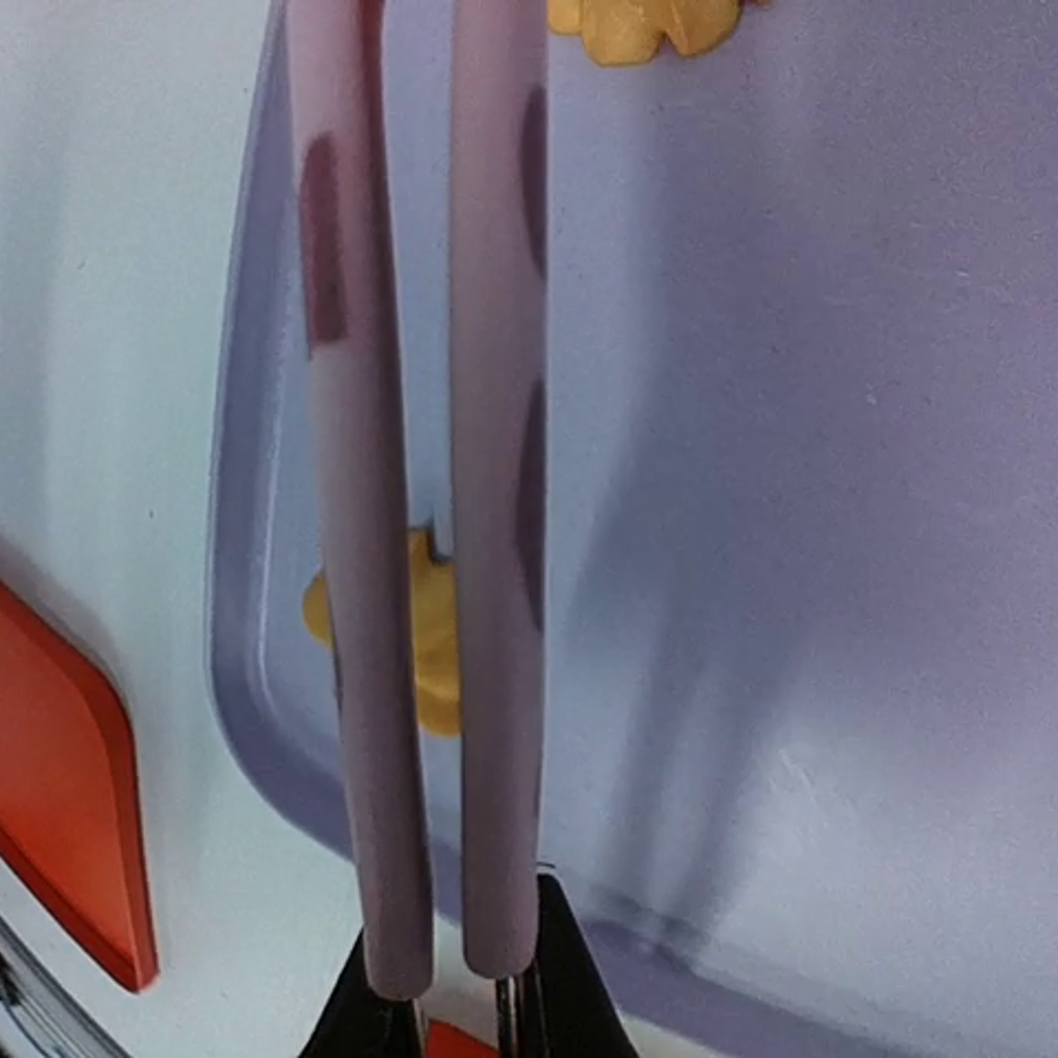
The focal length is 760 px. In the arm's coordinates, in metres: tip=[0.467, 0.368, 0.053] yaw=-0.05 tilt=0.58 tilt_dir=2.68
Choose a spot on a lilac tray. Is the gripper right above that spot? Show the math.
Lilac tray: at (869, 776)
Going straight down, the gripper lands at: (603, 754)
Offset right in the picture ≈ 0.049 m
Offset up in the picture ≈ 0.006 m (measured parallel to the ground, though from here the point appears below the landing spot)
Picture right, in the arm's axes = (cos(yaw), sin(yaw)) = (cos(-0.05), sin(-0.05)) = (0.999, -0.050)
Picture up, in the arm's axes = (-sin(yaw), cos(yaw)) = (0.050, 0.999)
Move = offset right * picture right + offset up * picture up = 0.049 * (0.999, -0.050) + 0.006 * (0.050, 0.999) = (0.049, 0.004) m
New position = tip + move = (0.467, 0.368) + (0.049, 0.004) = (0.516, 0.372) m
Length of the move = sqrt(0.049^2 + 0.004^2) = 0.049 m
Lined up (within 0.02 m)? 0.049 >= 0.02, so no
